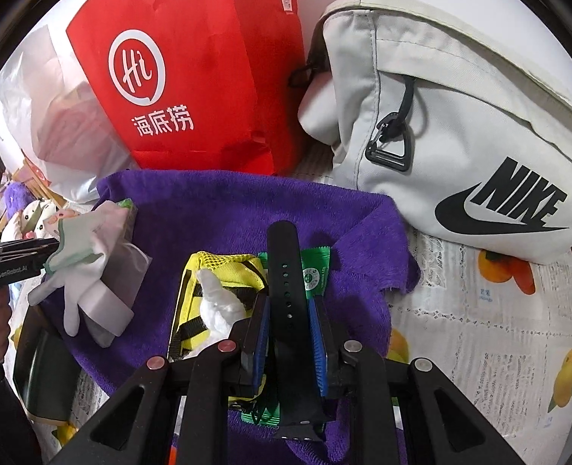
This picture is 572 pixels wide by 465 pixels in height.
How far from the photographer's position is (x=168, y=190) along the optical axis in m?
0.232

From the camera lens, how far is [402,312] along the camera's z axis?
0.148 meters

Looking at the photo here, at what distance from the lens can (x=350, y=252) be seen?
0.157m

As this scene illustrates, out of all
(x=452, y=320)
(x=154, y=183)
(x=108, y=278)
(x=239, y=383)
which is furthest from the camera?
(x=154, y=183)

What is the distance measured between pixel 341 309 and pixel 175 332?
0.112 m

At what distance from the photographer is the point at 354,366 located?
66mm

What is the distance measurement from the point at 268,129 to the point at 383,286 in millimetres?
147

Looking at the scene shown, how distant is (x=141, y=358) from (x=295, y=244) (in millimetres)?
158

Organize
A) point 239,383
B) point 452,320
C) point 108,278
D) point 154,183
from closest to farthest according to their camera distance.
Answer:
point 239,383, point 452,320, point 108,278, point 154,183

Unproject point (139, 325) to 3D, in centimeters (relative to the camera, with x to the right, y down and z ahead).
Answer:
(-12.9, 8.0, 16.3)

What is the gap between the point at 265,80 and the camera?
151 millimetres

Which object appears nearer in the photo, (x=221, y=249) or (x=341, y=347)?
(x=341, y=347)

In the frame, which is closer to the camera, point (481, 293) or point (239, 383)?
point (239, 383)

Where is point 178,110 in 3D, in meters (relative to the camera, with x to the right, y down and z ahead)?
(-0.096, -0.110, 0.171)

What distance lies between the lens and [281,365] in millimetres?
97

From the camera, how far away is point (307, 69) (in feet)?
0.602

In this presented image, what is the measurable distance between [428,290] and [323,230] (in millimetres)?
97

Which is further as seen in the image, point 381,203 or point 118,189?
point 118,189

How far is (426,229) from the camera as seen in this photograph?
165 millimetres

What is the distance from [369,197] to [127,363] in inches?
9.49

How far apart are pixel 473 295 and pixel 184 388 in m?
0.206

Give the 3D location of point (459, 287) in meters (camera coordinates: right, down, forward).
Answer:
(0.142, 0.044, 0.148)

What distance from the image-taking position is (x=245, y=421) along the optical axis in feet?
0.374
